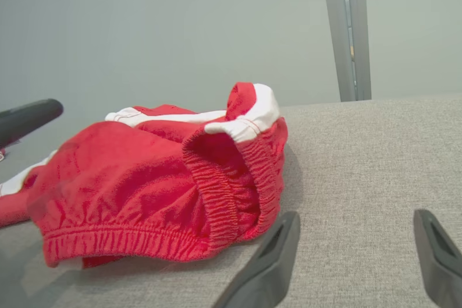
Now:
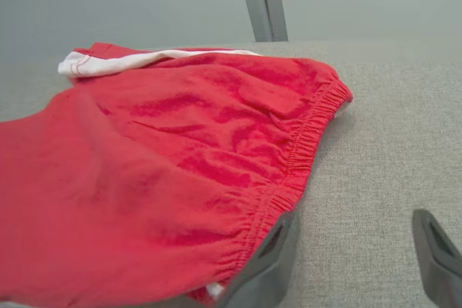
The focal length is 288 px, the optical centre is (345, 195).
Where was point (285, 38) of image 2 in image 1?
[368, 96]
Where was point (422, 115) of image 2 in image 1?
out of view
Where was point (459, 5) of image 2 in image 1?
out of view
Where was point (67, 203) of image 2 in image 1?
hidden
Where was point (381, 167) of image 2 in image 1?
out of view
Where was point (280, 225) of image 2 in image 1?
on the gripper
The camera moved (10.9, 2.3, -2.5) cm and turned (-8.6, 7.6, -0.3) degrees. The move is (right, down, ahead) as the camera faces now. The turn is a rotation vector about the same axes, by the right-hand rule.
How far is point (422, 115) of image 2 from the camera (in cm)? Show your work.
In image 1: out of view, so can't triangulate
Estimated depth ~ 25.1 cm
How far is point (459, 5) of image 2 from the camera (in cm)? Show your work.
In image 1: out of view, so can't triangulate
Estimated depth ~ 60.5 cm
